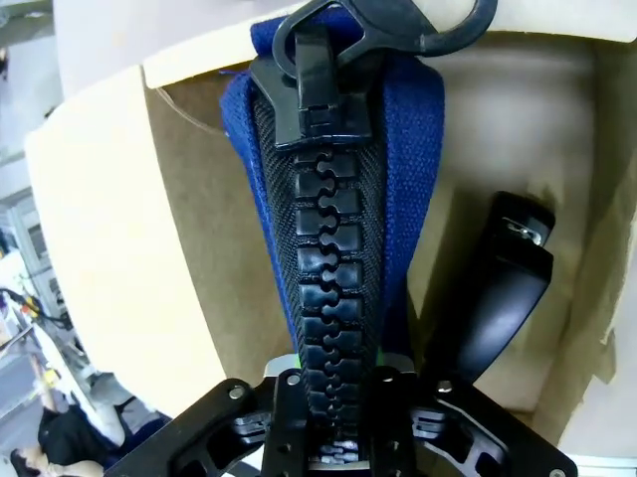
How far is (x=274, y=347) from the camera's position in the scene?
0.793 feet

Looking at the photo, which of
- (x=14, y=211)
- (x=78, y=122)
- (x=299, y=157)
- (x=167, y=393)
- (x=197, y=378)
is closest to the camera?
(x=299, y=157)

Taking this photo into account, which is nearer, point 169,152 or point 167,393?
point 169,152

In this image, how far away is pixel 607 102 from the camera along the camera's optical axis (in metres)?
0.108

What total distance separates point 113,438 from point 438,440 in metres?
2.370

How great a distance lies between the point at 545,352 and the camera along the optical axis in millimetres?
186

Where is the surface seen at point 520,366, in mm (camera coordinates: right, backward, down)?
(127, -198, 76)

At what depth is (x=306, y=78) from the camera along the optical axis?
0.073m

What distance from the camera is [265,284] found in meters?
0.228

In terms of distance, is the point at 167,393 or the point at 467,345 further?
the point at 167,393

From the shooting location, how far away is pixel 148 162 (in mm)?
153

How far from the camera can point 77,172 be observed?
191 mm

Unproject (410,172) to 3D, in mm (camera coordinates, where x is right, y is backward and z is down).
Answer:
(21, -81, -17)

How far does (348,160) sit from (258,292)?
0.164 m

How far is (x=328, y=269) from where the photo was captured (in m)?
0.077

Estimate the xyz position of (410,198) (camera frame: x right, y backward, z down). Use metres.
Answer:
(0.021, -0.083, -0.011)

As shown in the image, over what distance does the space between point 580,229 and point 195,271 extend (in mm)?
198

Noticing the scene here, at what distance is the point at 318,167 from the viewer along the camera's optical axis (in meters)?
0.074

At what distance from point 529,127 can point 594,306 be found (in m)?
0.086

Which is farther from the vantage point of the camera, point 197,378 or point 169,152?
point 197,378

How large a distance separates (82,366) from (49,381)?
0.341 m

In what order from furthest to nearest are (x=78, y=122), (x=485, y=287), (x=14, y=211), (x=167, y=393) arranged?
(x=14, y=211)
(x=167, y=393)
(x=78, y=122)
(x=485, y=287)

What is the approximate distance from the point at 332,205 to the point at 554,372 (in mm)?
188
